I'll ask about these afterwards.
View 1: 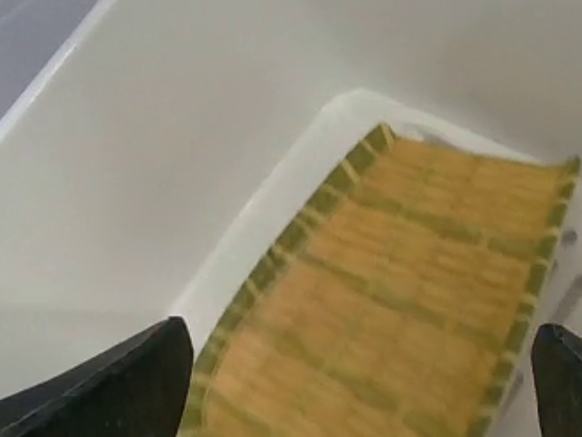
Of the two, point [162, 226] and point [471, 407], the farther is point [162, 226].
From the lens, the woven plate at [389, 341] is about 29.5 cm away.
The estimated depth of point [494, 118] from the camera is 34.6 cm.
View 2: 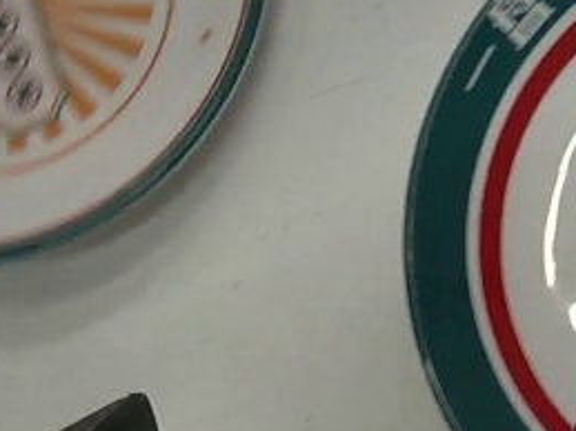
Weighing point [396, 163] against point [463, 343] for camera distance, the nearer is point [463, 343].
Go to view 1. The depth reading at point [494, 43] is 29.2 cm.
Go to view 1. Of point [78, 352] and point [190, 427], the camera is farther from point [78, 352].
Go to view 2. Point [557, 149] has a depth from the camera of 23.4 cm.
